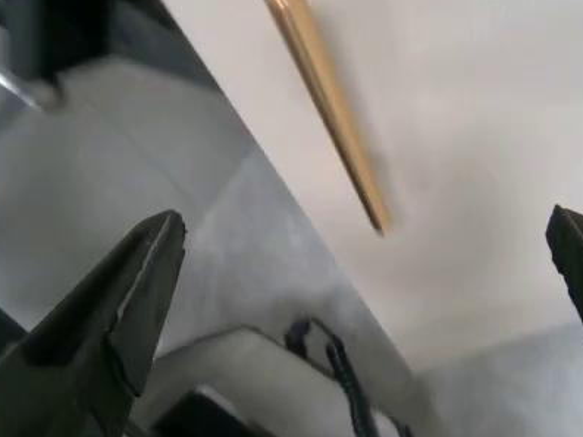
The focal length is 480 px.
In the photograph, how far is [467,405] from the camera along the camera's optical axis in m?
0.71

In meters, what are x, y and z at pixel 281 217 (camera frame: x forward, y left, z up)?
(0.993, 0.018, 0.001)

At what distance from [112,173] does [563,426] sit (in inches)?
32.45

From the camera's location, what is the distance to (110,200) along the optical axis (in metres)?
0.90

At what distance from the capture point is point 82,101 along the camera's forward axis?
30.31 inches

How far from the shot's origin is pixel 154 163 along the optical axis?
919mm

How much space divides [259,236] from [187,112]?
0.913ft

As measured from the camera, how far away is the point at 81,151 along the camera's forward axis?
2.660 ft

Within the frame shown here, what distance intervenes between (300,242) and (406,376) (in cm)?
32.4

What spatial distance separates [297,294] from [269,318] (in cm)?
7.1

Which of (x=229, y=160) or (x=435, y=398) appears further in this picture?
(x=229, y=160)

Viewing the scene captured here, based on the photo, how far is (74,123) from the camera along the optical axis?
2.558ft

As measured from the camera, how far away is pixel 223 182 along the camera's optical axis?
1069 mm

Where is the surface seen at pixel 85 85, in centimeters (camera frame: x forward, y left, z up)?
(76.4, 30.9, 20.1)

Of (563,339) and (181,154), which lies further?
(181,154)

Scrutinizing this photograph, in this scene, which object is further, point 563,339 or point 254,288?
point 254,288

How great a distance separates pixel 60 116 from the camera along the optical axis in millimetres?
762

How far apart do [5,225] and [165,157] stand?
0.28m

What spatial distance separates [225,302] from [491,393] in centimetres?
51.8

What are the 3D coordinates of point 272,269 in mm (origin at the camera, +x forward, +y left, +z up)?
(951, 35, -100)

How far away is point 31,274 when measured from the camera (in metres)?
0.85
